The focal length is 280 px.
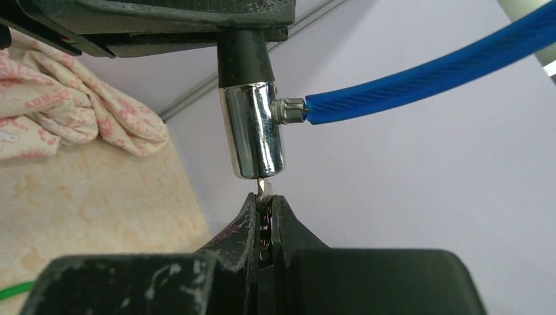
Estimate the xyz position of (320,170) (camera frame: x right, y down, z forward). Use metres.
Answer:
(0.118, 0.032, 0.788)

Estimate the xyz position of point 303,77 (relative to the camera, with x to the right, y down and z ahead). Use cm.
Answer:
(7.3, -23.5, 81.2)

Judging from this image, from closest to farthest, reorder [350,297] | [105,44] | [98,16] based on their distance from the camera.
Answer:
[350,297]
[98,16]
[105,44]

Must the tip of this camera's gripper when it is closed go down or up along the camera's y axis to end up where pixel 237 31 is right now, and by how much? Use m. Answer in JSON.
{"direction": "up", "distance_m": 0.071}

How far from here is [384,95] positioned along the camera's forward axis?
0.11 meters

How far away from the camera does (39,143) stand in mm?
440

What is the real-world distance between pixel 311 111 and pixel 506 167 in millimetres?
752

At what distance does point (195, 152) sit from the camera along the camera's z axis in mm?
902

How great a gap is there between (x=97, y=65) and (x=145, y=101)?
20.8 cm

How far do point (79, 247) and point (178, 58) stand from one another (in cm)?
48.8

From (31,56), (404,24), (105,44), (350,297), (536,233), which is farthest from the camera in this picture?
(404,24)

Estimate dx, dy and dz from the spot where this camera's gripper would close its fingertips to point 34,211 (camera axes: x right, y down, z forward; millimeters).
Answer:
(-378, 61, 290)

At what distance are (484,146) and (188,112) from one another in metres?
0.83

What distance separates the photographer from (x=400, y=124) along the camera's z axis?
2.399 ft

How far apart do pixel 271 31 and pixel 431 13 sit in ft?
2.59

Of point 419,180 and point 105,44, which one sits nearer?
point 105,44

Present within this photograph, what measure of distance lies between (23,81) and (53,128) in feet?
0.27

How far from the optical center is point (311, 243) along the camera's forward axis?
83 mm

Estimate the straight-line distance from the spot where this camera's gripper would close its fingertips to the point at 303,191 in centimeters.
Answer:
65.9

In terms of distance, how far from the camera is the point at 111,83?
697mm

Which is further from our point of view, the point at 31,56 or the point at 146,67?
the point at 146,67

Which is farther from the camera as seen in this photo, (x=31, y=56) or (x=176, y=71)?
(x=176, y=71)

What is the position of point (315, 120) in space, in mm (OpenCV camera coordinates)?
(15, -16, 117)

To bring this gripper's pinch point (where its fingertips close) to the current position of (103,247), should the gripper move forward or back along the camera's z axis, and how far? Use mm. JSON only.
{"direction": "forward", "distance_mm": 362}

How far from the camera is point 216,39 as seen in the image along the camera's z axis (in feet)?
0.39

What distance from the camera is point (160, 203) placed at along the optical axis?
704 millimetres

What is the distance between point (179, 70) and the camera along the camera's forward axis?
30.64 inches
